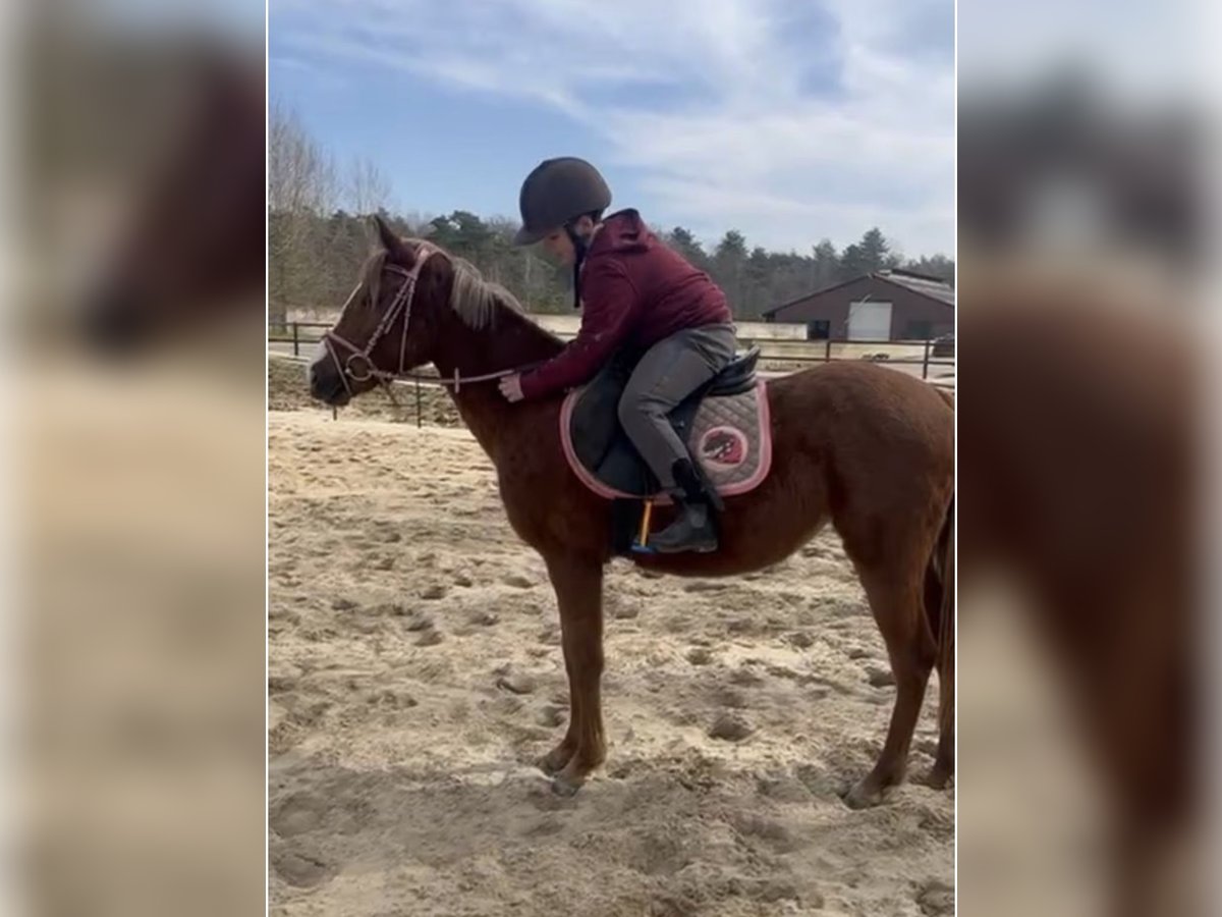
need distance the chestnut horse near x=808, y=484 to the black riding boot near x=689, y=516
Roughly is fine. roughly 0.4 m
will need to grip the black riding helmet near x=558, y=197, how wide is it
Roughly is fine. roughly 0.2 m
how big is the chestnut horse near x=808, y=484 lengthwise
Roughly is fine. roughly 1.9 m
